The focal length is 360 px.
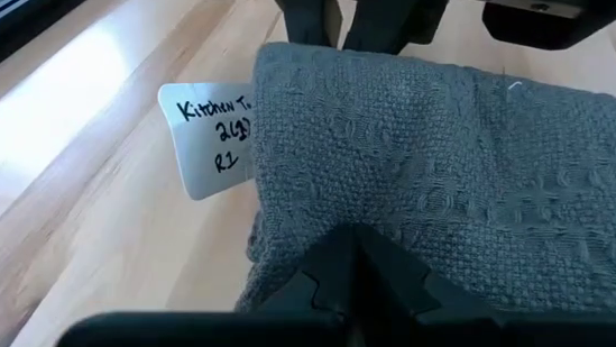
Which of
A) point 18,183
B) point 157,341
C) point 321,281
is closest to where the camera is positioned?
point 157,341

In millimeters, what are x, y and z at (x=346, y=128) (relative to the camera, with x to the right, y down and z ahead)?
(12, -13, 109)

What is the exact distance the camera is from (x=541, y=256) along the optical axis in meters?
0.10

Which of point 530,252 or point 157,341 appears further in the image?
point 530,252

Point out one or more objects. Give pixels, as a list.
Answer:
- white handwritten tag [213,140]

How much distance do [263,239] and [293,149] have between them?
2.7 cm

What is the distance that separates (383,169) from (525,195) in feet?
0.14

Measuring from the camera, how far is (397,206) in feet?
0.34

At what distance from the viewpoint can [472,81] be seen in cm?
12.8

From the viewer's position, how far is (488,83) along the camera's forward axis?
12.8cm

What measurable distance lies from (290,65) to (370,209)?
0.05m

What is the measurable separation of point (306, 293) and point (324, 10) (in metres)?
0.10

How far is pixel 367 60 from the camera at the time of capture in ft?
0.40

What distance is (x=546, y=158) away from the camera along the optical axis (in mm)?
111

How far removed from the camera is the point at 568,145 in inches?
4.42

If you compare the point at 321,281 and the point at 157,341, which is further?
the point at 321,281

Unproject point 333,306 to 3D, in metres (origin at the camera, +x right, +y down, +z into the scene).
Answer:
(0.004, 0.022, 0.060)

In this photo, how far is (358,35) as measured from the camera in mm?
132
